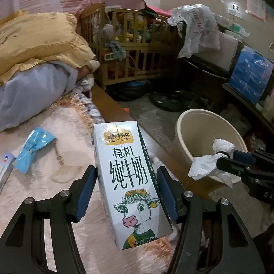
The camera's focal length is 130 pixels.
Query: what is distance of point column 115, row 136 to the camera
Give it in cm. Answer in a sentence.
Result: From where the picture was taken, point column 115, row 136 is about 12.0 centimetres away.
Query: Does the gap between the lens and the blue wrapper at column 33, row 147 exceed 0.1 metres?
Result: Yep
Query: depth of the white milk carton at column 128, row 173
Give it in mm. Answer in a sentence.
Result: The white milk carton at column 128, row 173 sits 103 millimetres from the camera.
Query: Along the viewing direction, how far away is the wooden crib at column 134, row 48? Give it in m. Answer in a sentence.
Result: The wooden crib at column 134, row 48 has a depth from the camera of 0.847 metres.
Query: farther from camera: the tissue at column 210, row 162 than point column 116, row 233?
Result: Yep
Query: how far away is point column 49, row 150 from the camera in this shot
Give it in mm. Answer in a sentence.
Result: In this image, the depth of point column 49, row 150 is roughly 241 millimetres.
